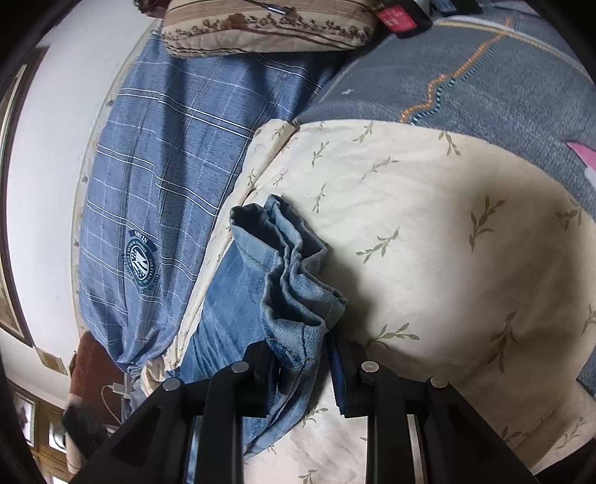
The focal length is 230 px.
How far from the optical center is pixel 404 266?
98mm

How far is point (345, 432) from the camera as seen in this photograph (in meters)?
0.10

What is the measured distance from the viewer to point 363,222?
0.410 ft

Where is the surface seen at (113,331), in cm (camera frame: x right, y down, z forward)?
(-64.9, 23.7, 56.3)

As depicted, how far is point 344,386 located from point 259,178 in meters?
0.26

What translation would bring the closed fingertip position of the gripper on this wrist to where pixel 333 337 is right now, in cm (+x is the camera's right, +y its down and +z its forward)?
(1.3, -0.2, -2.7)

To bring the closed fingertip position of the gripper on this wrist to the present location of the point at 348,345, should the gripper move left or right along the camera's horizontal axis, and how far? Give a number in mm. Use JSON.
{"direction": "right", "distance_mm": 20}

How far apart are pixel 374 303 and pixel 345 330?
0.02m

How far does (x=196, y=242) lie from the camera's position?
16.76 inches

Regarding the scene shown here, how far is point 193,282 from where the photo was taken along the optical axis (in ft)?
1.50

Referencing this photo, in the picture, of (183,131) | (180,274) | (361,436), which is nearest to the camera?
(361,436)

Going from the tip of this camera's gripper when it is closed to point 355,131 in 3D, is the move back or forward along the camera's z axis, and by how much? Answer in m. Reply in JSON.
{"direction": "forward", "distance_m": 0.027}

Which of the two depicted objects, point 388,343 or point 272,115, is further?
point 272,115

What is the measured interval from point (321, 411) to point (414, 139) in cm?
16.8

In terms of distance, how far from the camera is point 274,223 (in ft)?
0.54

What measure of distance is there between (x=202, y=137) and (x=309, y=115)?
0.24 m

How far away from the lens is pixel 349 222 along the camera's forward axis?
0.13m

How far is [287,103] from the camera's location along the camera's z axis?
1.084 feet

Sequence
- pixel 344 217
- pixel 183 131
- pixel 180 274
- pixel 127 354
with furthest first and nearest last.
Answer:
pixel 127 354 > pixel 180 274 > pixel 183 131 > pixel 344 217

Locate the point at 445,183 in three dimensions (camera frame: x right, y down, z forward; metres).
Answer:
(0.068, -0.038, 0.089)

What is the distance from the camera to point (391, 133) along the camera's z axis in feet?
0.41

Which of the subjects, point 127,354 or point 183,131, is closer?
point 183,131

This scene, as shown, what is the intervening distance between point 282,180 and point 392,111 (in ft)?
0.42

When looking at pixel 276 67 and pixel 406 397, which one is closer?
pixel 406 397

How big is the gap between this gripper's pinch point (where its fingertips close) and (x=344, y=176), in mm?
104

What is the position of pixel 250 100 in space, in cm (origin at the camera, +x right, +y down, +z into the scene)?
(-9.0, -28.6, 32.3)

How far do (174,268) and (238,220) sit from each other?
0.38 meters
